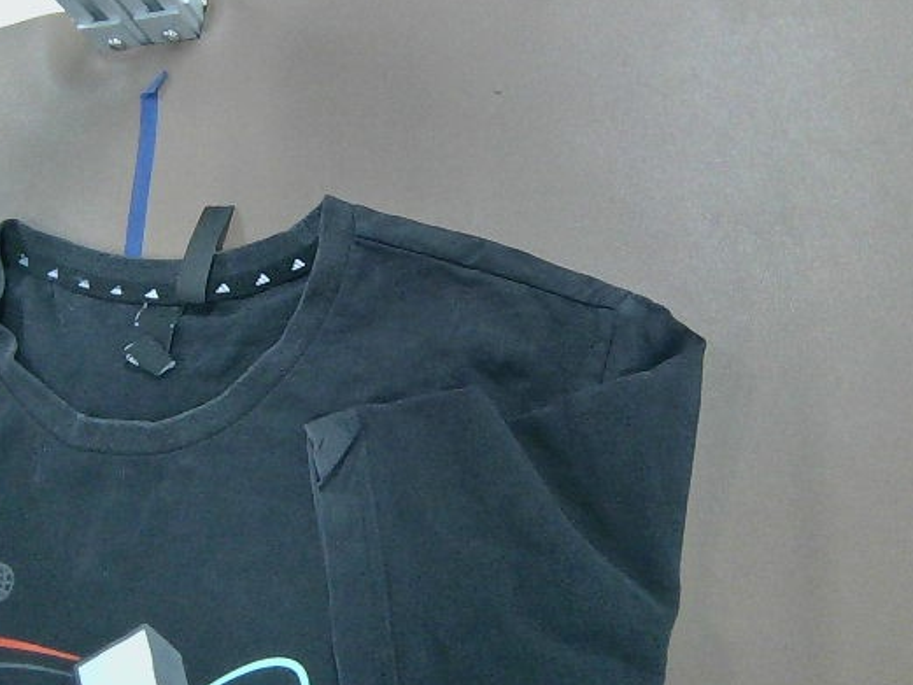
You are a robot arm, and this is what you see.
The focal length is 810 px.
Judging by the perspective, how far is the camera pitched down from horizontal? About 71 degrees
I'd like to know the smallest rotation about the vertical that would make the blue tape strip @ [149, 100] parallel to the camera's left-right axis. About 87 degrees
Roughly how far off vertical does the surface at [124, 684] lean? About 89 degrees
